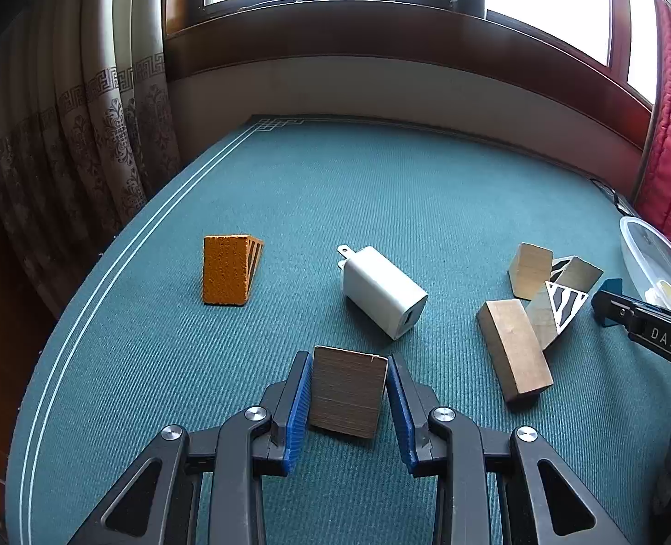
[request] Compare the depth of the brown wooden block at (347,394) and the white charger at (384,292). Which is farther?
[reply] Probably the white charger.
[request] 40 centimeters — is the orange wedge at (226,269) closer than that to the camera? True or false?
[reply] true
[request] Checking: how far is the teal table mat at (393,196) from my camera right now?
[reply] The depth is 25.0 centimeters.
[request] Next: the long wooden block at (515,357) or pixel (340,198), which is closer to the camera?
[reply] The long wooden block at (515,357), I think.
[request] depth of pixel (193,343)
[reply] Around 14.1 centimeters.
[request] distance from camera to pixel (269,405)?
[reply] About 8.1 centimeters.
